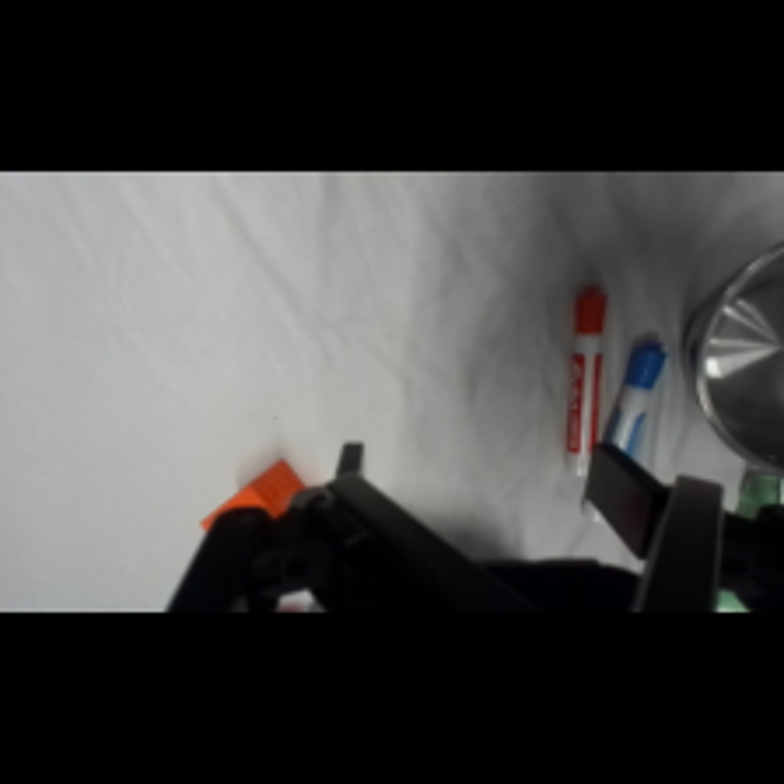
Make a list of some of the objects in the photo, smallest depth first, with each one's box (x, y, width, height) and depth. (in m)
silver metal pot: [686, 245, 98, 231]; 0.257 m
red marker: [567, 287, 39, 189]; 0.269 m
blue marker: [606, 340, 62, 118]; 0.282 m
orange box: [203, 462, 101, 70]; 0.332 m

